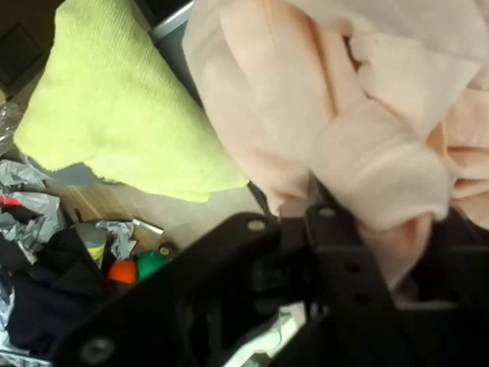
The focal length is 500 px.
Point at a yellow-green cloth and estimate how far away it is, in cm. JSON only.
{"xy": [114, 118], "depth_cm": 31.4}
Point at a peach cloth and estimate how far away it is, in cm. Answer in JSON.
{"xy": [360, 90], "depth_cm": 15.0}
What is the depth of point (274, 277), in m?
0.118
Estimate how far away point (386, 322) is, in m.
0.082
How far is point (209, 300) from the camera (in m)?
0.097
